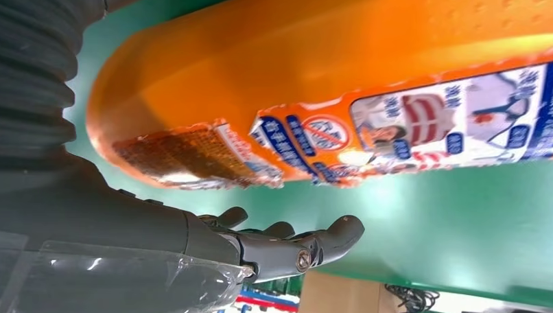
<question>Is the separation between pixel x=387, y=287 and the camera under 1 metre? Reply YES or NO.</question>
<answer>YES</answer>
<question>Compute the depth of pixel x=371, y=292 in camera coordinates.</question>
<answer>0.670 metres</answer>
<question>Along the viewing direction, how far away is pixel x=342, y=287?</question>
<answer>0.707 metres</answer>
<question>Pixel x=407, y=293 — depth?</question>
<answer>0.683 metres</answer>
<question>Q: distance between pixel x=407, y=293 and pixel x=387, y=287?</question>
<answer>0.049 metres</answer>
